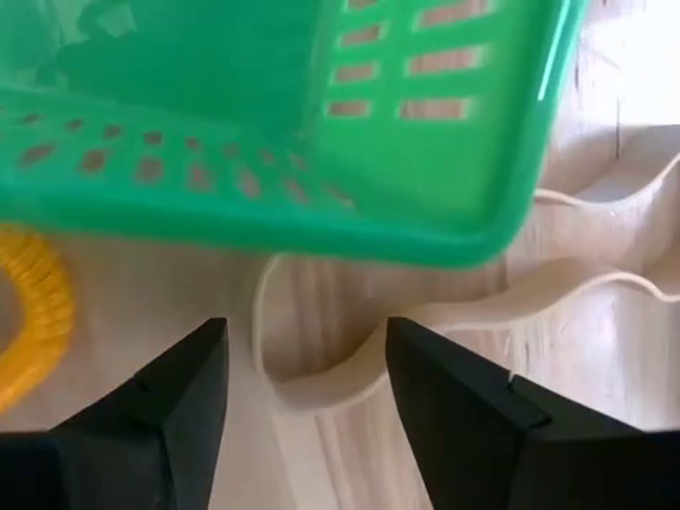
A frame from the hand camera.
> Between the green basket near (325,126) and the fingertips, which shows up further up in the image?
The green basket near (325,126).
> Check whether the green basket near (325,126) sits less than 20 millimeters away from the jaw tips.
No.
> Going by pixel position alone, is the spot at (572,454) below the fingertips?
Yes.
